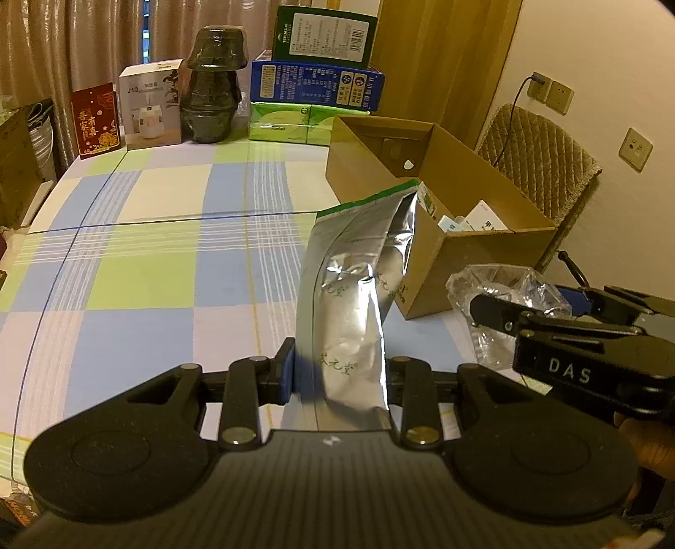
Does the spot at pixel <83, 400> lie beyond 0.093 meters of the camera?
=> Yep
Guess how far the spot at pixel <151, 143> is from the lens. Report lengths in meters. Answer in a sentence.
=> Its depth is about 0.571 meters.
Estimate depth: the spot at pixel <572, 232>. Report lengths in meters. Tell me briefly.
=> 0.708 meters.
